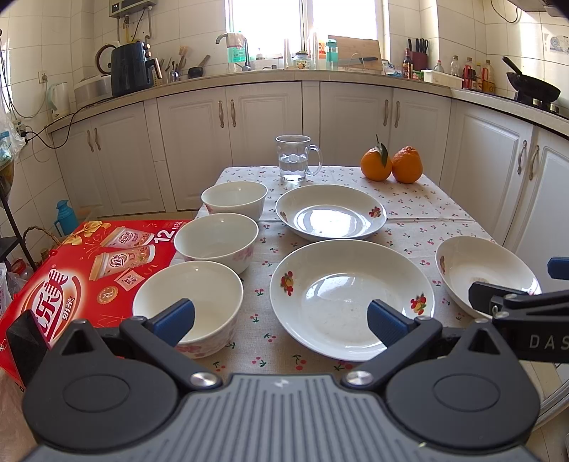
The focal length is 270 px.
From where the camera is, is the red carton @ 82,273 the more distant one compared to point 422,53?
no
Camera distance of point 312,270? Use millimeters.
321 mm
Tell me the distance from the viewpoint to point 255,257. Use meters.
0.367 m
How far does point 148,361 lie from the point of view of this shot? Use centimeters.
6.7 cm
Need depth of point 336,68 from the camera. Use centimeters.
122.1 cm
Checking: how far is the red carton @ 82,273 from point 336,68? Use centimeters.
147.0 cm
